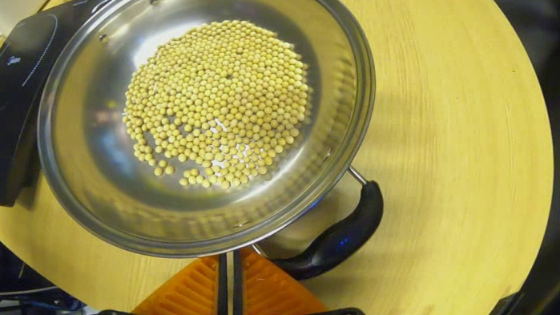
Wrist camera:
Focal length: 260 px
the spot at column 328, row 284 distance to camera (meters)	0.182
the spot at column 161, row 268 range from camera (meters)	0.186
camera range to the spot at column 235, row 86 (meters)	0.197
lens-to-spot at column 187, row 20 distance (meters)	0.201
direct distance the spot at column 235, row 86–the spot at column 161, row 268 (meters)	0.187
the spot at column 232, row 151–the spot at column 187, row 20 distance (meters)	0.152
